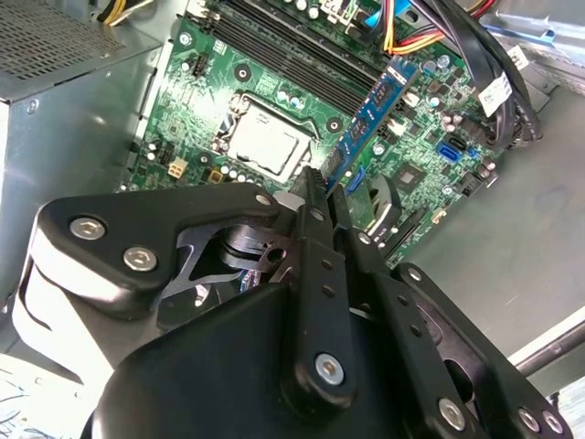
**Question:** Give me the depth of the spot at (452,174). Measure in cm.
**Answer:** approx. 28.1cm

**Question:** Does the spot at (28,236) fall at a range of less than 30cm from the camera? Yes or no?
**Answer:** yes

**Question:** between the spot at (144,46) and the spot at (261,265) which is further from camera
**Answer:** the spot at (144,46)

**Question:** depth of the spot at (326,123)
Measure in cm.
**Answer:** approx. 26.7cm

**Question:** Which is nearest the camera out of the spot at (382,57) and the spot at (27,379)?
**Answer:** the spot at (27,379)

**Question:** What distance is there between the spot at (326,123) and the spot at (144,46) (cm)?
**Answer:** approx. 13.3cm

